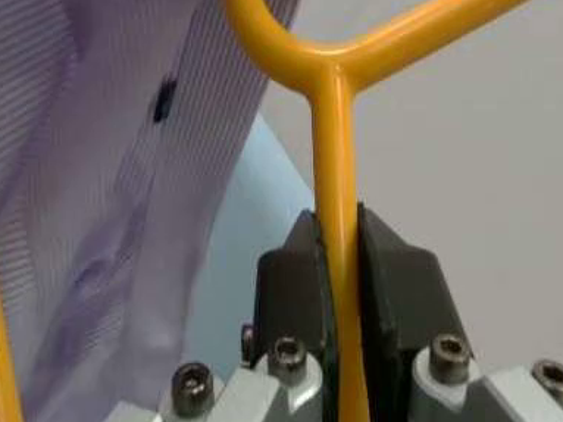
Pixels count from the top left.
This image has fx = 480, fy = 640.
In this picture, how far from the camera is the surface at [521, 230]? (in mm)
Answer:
The surface at [521, 230] appears at a camera distance of 548 mm.
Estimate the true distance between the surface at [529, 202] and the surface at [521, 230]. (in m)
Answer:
The Euclidean distance from the surface at [529, 202] to the surface at [521, 230] measures 0.026 m.
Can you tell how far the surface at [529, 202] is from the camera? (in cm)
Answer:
The surface at [529, 202] is at a depth of 54.6 cm.
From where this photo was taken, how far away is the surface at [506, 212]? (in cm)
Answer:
Seen from the camera, the surface at [506, 212] lies at a depth of 55.3 cm.
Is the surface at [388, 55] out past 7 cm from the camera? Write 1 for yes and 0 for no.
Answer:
1
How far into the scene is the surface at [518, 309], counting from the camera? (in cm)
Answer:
The surface at [518, 309] sits 54.8 cm from the camera.
